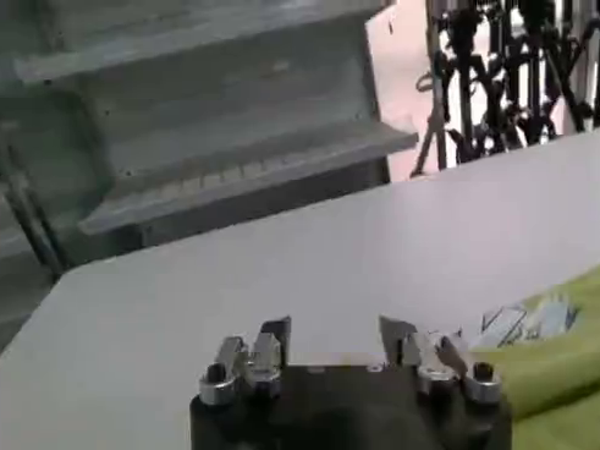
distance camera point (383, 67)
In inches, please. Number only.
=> 55.5
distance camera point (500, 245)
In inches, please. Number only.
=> 15.4
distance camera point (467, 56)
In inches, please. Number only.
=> 46.7
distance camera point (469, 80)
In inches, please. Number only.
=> 47.2
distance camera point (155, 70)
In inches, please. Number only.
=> 48.8
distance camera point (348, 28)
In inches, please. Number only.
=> 51.4
